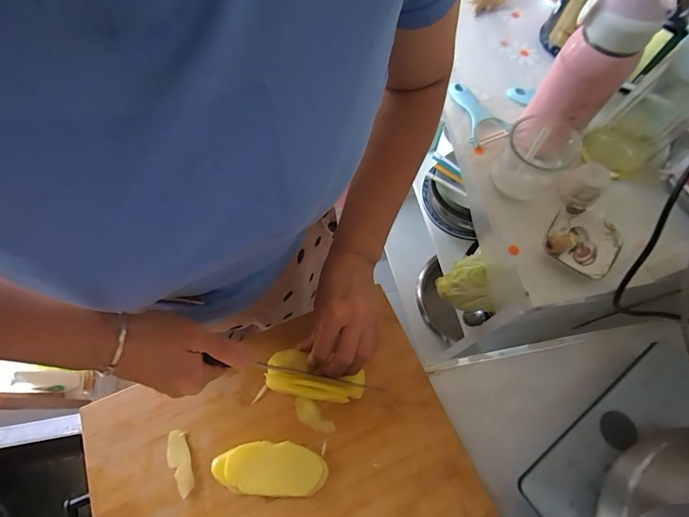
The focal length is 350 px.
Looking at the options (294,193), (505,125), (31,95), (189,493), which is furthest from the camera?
(505,125)

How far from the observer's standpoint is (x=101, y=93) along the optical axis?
14.9 centimetres

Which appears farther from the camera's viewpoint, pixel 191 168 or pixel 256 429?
pixel 256 429

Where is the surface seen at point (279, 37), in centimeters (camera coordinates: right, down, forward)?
(-3.1, -10.7, 16.9)

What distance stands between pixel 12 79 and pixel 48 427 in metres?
0.452

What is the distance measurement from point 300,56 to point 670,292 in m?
0.521

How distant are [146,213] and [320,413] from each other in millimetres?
318

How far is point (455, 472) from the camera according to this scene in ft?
1.286

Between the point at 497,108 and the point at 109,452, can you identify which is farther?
the point at 497,108

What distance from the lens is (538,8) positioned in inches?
25.34

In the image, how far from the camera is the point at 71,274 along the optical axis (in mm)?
178

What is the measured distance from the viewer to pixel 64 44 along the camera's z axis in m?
0.136

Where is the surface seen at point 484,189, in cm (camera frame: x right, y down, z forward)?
(19.9, -9.8, 49.5)

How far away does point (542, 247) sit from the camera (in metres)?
0.441

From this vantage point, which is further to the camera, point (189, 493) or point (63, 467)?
point (63, 467)

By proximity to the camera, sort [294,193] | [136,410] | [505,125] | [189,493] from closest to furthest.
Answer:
[294,193]
[189,493]
[136,410]
[505,125]

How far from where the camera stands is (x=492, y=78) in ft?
1.854

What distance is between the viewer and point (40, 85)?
0.461ft

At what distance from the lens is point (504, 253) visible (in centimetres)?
46.5

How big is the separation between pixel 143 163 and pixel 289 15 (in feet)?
0.326

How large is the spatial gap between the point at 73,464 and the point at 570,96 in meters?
0.908

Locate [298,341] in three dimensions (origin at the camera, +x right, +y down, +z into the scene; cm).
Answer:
(-5.6, 10.0, 42.1)

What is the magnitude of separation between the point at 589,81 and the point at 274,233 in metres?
0.417
